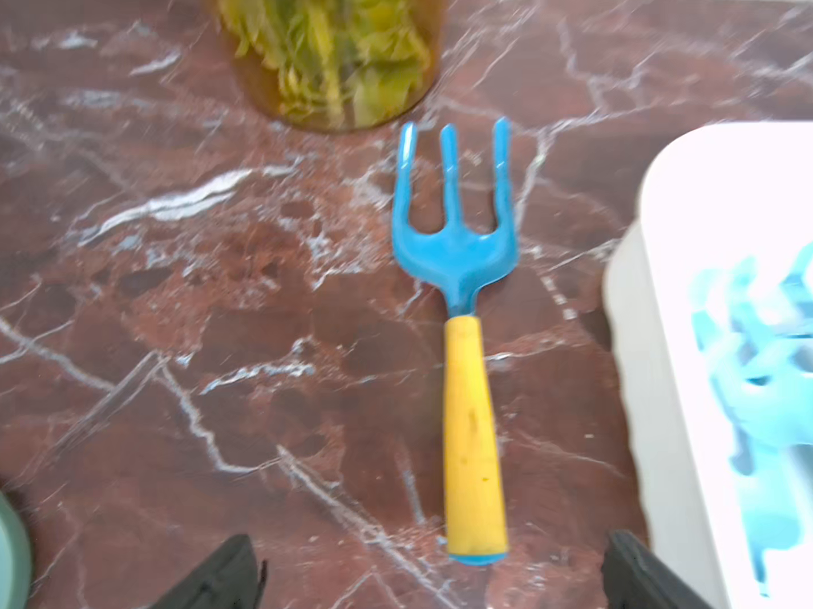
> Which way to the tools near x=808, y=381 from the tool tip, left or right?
right
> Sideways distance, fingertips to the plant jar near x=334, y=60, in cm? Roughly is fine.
left: 5 centimetres
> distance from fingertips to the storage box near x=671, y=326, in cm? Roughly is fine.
about 11 centimetres
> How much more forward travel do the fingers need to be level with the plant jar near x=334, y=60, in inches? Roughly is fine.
about 8 inches
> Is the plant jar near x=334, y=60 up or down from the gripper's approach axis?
up
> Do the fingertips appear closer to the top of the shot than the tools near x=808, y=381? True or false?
false
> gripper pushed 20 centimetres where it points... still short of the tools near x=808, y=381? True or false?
false
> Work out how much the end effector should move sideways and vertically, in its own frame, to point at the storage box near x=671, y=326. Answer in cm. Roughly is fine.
right: 8 centimetres, up: 3 centimetres
